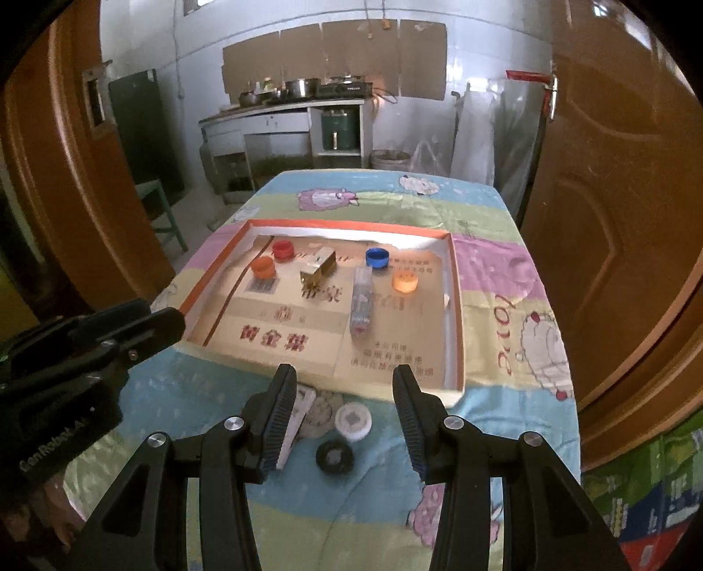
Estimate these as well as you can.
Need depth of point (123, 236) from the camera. 0.257 meters or so.
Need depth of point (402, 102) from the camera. 1.544 meters or so.
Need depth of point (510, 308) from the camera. 0.285 meters or so.
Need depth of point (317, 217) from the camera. 0.445 meters or so.
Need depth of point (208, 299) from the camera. 0.313 meters or so.
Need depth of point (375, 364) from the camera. 0.247 meters or so.
